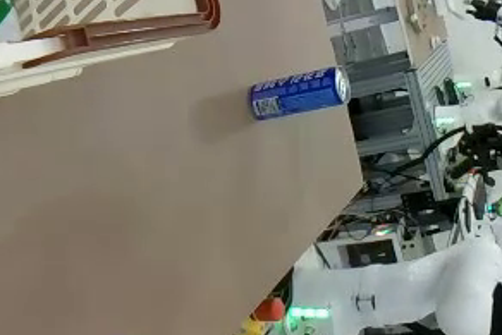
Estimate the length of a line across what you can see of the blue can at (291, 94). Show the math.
Real size ≈ 13.4 cm
Edges: (252, 103), (348, 83)
Size in pixels = √((348 − 252)² + (103 − 83)²) = 98 px
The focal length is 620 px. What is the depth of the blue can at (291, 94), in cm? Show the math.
Distance from the camera = focal length × real size ÷ size in pixels = 620 × 13.4 ÷ 98 = 84.8 cm
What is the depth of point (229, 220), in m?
0.76
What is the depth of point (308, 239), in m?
0.96
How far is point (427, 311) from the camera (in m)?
1.06
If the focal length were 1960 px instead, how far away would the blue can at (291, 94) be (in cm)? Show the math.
Distance from the camera = focal length × real size ÷ size in pixels = 1960 × 13.4 ÷ 98 = 268.0 cm
